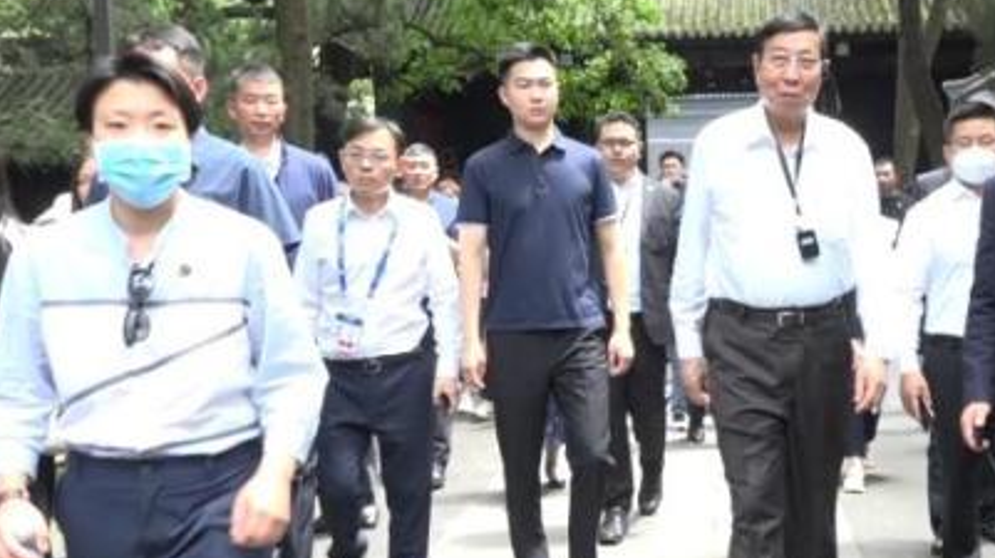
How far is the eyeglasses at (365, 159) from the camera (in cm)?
521.1
